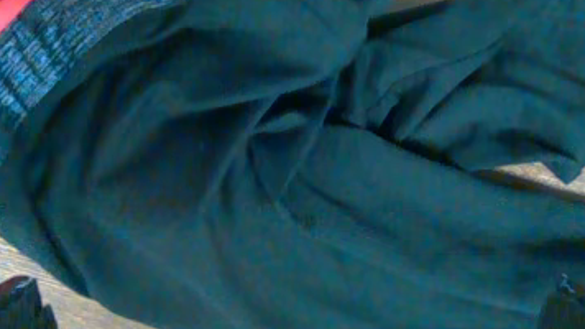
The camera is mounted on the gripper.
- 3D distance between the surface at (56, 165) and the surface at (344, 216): 0.144 m
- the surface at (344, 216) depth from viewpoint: 0.267 m
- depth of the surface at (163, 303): 0.271 m
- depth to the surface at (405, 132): 0.281 m
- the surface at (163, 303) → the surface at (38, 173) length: 0.089 m
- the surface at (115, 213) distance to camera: 0.243 m
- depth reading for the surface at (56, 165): 0.263 m
